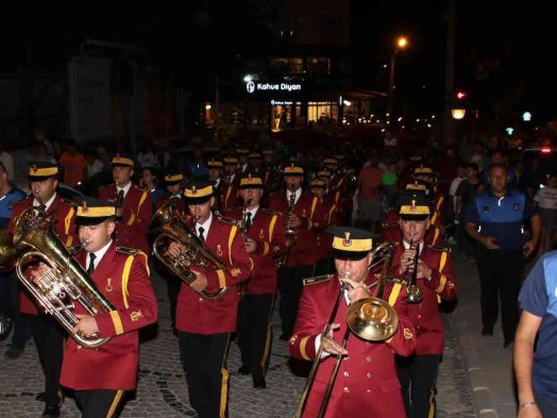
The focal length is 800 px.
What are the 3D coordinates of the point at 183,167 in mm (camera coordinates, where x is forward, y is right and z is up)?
(20094, -2398, 1044)

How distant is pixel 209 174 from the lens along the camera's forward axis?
43.1ft

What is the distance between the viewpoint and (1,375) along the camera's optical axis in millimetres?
8188

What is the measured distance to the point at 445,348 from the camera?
9.70 metres

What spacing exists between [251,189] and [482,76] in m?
35.9

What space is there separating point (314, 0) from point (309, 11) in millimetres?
798

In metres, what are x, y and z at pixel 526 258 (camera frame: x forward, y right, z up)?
(9.38, 2.84, -0.58)

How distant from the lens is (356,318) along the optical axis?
4.12 metres

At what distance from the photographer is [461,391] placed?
8223mm

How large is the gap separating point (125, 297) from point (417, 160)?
13785mm

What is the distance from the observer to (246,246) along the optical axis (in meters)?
7.19

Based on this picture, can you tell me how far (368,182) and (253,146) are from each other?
4.90m

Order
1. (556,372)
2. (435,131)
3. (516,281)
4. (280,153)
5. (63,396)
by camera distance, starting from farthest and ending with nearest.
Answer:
(435,131), (280,153), (516,281), (63,396), (556,372)

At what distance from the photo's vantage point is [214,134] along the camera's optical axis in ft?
130

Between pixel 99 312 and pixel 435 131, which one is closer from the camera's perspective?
pixel 99 312

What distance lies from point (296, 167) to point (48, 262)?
18.0ft

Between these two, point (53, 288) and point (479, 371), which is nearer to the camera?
point (53, 288)

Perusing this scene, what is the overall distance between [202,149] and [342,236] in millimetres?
16440

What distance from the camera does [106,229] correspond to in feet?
17.1

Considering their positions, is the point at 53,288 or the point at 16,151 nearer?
the point at 53,288

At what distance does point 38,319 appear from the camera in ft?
23.5

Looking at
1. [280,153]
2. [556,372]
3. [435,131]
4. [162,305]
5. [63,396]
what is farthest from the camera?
[435,131]

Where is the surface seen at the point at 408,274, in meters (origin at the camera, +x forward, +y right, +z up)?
(5.47, 0.88, -0.45)
